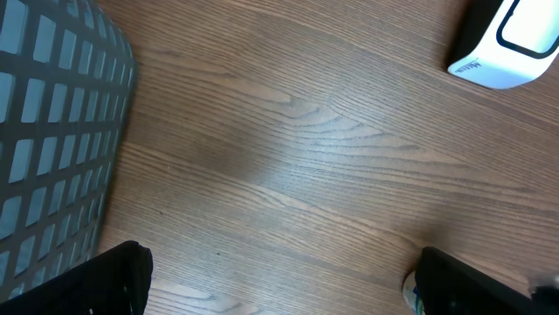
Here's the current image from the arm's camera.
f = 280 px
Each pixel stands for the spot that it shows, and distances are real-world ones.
Q: distance pixel [493, 25] and pixel [149, 27]
A: 38.8 centimeters
Q: If I'm looking through this camera, how far away is pixel [149, 27]?
A: 33.8 centimeters
Q: What's the camera depth reading for pixel [304, 283]?
A: 39.1 centimeters
Q: Compare the depth of pixel [493, 25] and pixel [74, 159]; which is closer to the camera?
A: Pixel [74, 159]
Q: Work out how far pixel [74, 159] is from pixel [30, 38].
A: 10.6 centimeters
